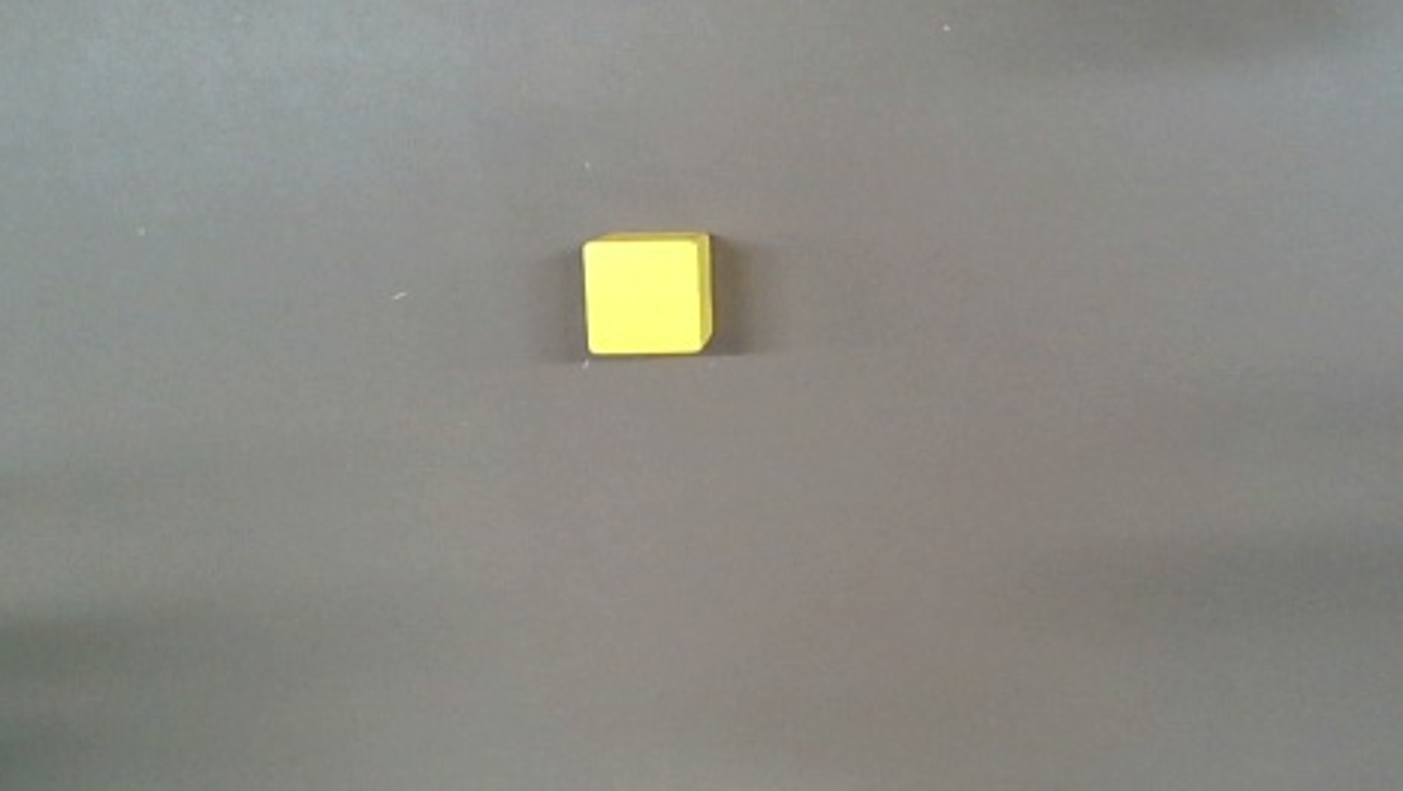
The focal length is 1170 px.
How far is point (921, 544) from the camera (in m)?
0.572
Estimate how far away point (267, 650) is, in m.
0.609
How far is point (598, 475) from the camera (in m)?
0.575
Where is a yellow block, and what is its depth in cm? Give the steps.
Location: (647, 282)
Edges: (586, 294), (710, 294)
Size in the image = 710 − 586 = 124 px
Real size ≈ 5.4 cm
Depth = focal length × real size / size in the image = 1170 × 5.4 / 124 = 51.0 cm
